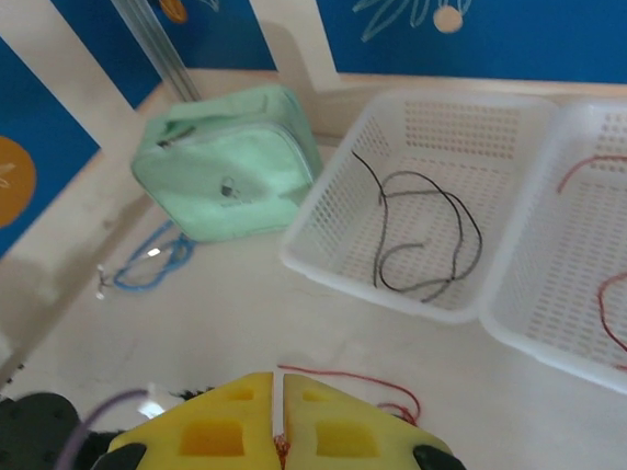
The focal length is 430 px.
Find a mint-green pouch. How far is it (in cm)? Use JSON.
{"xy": [230, 164], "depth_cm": 61.1}
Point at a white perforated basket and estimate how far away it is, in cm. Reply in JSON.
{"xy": [475, 142], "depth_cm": 64.6}
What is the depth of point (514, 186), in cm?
60.8
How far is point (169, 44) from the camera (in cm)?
88.6
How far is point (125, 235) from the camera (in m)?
0.878
